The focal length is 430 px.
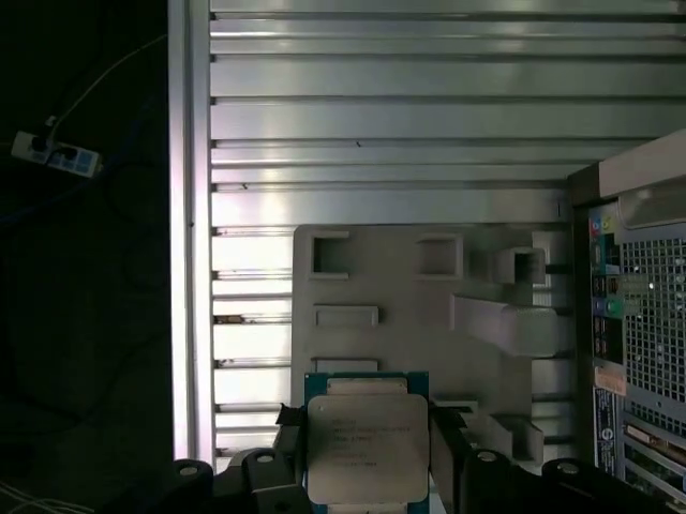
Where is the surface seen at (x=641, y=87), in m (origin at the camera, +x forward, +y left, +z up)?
(0.399, -0.285, 0.167)

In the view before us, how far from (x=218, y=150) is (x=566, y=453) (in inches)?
16.71

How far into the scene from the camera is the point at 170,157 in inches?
15.06

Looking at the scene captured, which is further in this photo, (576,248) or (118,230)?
(118,230)

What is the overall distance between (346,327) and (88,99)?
1194mm

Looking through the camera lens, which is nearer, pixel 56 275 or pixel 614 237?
pixel 614 237

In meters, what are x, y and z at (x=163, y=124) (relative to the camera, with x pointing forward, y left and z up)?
(1.185, 0.499, 0.389)

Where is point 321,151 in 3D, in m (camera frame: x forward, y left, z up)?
(0.388, 0.018, 0.102)

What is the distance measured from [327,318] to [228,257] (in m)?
0.10

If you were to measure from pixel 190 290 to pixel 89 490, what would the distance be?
45.07 inches

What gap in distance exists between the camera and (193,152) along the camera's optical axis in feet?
1.27

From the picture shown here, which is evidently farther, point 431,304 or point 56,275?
point 56,275

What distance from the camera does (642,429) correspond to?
32.8cm

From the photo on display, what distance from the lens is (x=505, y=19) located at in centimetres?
39.7

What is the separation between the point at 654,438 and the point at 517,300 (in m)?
0.14

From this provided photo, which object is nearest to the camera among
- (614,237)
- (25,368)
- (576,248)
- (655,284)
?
(655,284)

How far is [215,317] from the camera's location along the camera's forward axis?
1.266ft

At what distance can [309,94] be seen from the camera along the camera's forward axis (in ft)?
1.28

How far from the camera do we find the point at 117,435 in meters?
1.17

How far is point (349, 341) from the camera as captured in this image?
0.38 metres

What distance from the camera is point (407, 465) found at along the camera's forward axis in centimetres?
14.9

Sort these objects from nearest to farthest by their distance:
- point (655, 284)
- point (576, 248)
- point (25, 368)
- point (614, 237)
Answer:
point (655, 284)
point (614, 237)
point (576, 248)
point (25, 368)

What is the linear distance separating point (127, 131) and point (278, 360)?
1067mm
